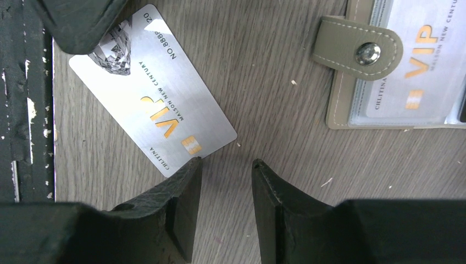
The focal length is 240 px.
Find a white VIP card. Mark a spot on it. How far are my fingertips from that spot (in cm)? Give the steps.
Where the fingertips would meet: pixel (225, 163), depth ≈ 14.9 cm
White VIP card: pixel (138, 73), depth ≈ 12.7 cm
Forward = object depth - fingertip depth = 12.7 - 14.9 = -2.2 cm
Right of the fingertips ≈ -4.6 cm
Down from the fingertips ≈ -5.1 cm
Total distance = √(forward² + right² + down²) = √((-2.2)² + (-4.6)² + (-5.1)²) = 7.2 cm
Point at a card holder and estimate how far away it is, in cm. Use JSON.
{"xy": [398, 86], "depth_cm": 13.3}
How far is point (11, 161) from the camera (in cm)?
13.8
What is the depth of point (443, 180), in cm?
17.7
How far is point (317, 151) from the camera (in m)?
0.156
